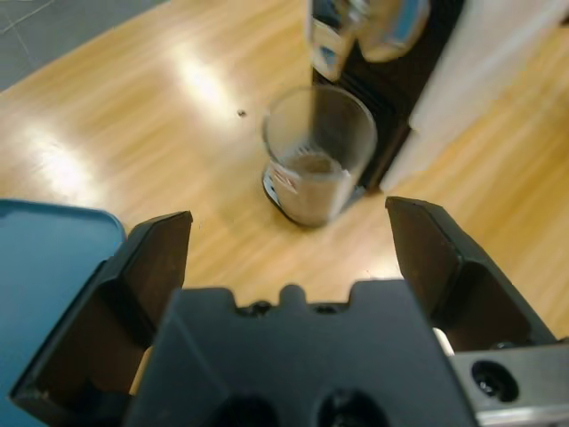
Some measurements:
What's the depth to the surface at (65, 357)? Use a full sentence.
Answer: From the viewpoint of this photo, the surface at (65, 357) is 0.057 m away.
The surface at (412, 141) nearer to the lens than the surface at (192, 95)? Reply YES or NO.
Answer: YES
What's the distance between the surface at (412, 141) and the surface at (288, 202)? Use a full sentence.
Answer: The real-world distance between the surface at (412, 141) and the surface at (288, 202) is approximately 0.101 m.
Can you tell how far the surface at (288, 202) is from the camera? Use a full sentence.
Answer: The camera is separated from the surface at (288, 202) by 0.206 m.
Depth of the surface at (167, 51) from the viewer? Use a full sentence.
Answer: The distance from the camera to the surface at (167, 51) is 0.343 m.
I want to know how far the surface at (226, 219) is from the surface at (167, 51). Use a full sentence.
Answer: The vector from the surface at (226, 219) to the surface at (167, 51) has a length of 0.255 m.
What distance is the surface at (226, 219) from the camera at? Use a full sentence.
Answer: Along the camera's viewing axis, the surface at (226, 219) is 0.264 m out.
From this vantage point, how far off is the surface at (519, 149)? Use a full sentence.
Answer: In this image, the depth of the surface at (519, 149) is roughly 0.291 m.
